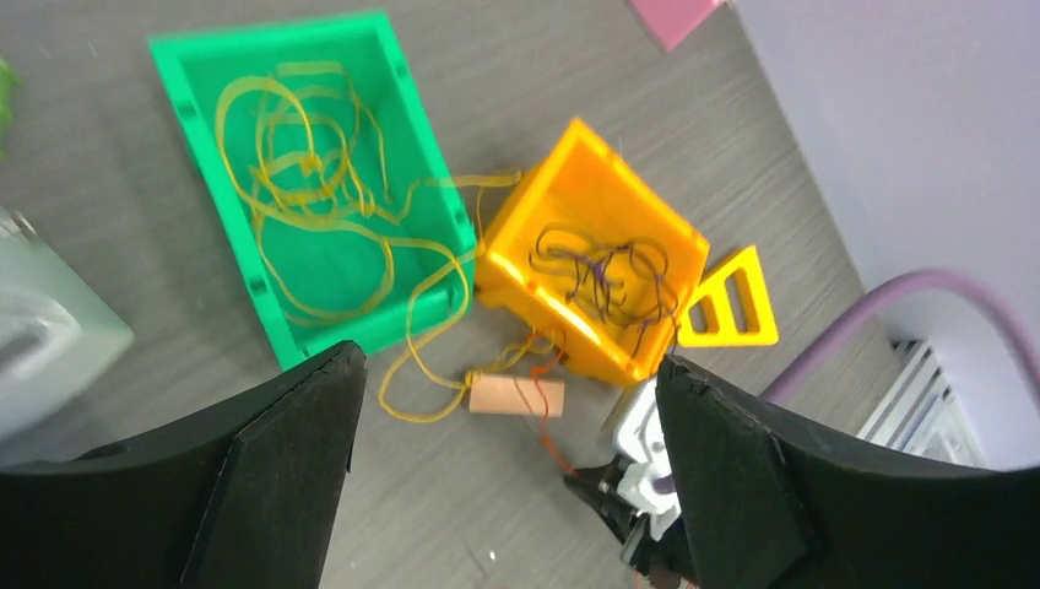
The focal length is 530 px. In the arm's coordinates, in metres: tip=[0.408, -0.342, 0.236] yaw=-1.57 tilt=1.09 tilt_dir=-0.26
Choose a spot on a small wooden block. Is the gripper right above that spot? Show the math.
Small wooden block: pixel (507, 395)
Spot straight below the gripper: (363, 372)
Offset right in the image ~ 0.099 m
Offset up in the image ~ -0.016 m
Image right, in the arm's axes = (cos(yaw), sin(yaw)) = (cos(-1.57), sin(-1.57)) = (0.001, -1.000)
Image up, in the arm's axes = (-sin(yaw), cos(yaw)) = (1.000, 0.001)
Move = offset right * image right + offset up * image up = 0.099 * (0.001, -1.000) + (-0.016) * (1.000, 0.001) = (-0.016, -0.099) m
Goal = tip + move = (0.408, -0.342) + (-0.016, -0.099) = (0.392, -0.441) m
Length of the move = sqrt((-0.016)**2 + (-0.099)**2) = 0.100 m
Lined up (within 0.02 m)? 0.100 >= 0.02, so no
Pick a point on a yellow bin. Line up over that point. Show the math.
Yellow bin: pixel (583, 190)
Spot straight below the gripper: (363, 372)
Offset right in the image ~ 0.146 m
Offset up in the image ~ 0.134 m
Image right, in the arm's axes = (cos(yaw), sin(yaw)) = (cos(-1.57), sin(-1.57)) = (0.001, -1.000)
Image up, in the arm's axes = (-sin(yaw), cos(yaw)) = (1.000, 0.001)
Move = offset right * image right + offset up * image up = 0.146 * (0.001, -1.000) + 0.134 * (1.000, 0.001) = (0.134, -0.146) m
Goal = tip + move = (0.408, -0.342) + (0.134, -0.146) = (0.542, -0.488) m
Length of the move = sqrt(0.134**2 + (-0.146)**2) = 0.198 m
Already lined up (within 0.02 m)? 0.198 >= 0.02, so no
